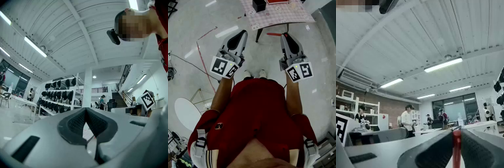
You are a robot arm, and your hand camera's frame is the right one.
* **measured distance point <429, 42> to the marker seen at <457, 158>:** 249 centimeters
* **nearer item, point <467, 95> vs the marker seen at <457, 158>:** The marker seen at <457, 158>
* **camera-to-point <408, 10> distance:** 154 centimeters
